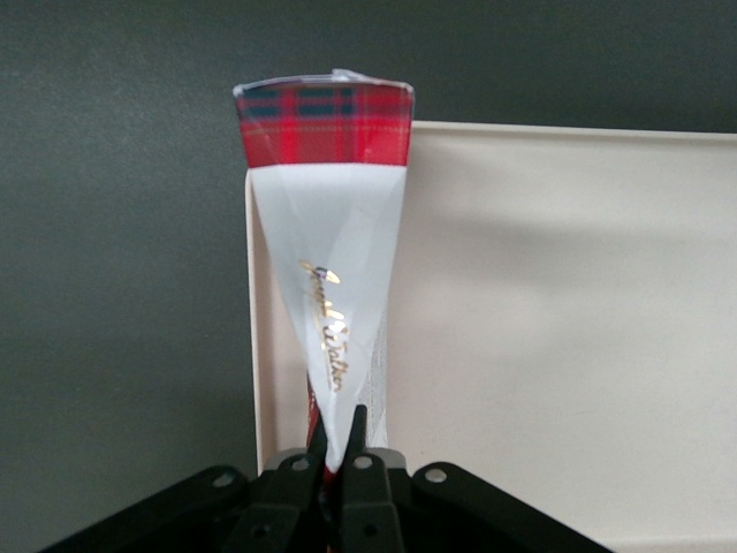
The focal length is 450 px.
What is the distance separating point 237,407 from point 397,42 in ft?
0.690

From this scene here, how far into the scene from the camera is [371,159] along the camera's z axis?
123 mm

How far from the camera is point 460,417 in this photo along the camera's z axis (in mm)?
266

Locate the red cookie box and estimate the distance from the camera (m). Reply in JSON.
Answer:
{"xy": [326, 219], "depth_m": 0.123}

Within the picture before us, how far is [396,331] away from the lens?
0.249 m

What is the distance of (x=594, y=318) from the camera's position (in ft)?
0.842

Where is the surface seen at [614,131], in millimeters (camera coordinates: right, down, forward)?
(124, -77, 227)

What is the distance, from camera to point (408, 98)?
0.123 meters

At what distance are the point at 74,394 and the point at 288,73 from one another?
0.678 ft

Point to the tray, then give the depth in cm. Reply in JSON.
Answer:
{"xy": [552, 335], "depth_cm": 25.7}

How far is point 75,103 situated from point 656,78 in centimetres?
28.7

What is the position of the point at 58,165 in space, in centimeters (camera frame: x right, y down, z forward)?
(-15.3, -5.7, 21.6)

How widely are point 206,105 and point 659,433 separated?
324mm

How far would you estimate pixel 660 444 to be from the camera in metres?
0.281

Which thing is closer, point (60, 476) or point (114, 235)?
point (114, 235)

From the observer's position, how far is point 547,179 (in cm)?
23.5

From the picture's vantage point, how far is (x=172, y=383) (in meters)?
0.247

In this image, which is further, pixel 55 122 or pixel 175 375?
pixel 175 375

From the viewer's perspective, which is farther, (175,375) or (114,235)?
(175,375)
